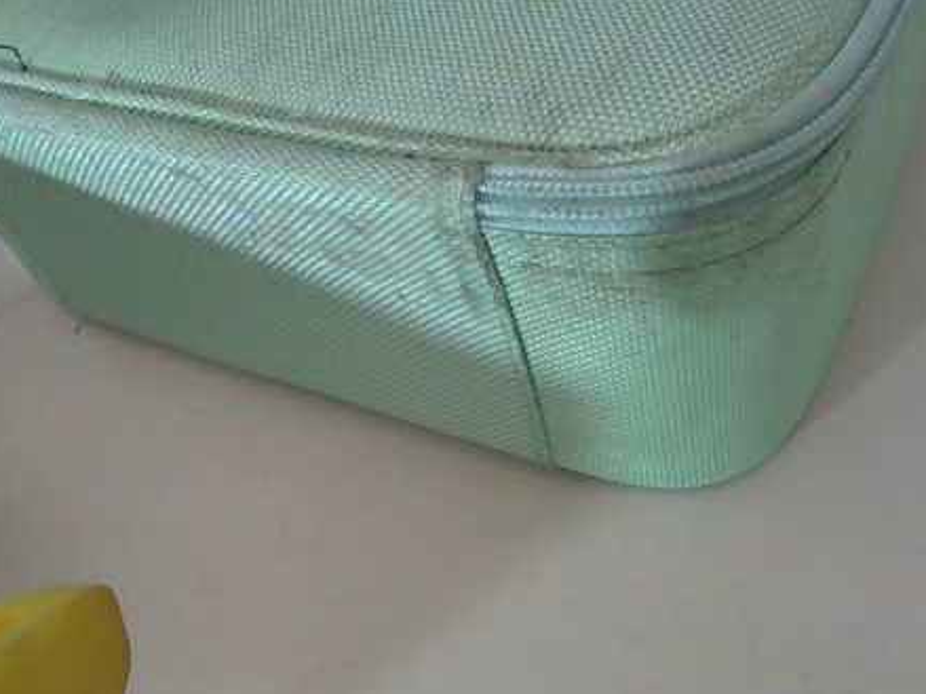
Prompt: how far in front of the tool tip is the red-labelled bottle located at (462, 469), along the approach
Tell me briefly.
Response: I can't answer that: there isn't a red-labelled bottle in the photo.

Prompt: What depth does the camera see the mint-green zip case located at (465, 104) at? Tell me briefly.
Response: Its depth is about 138 mm.

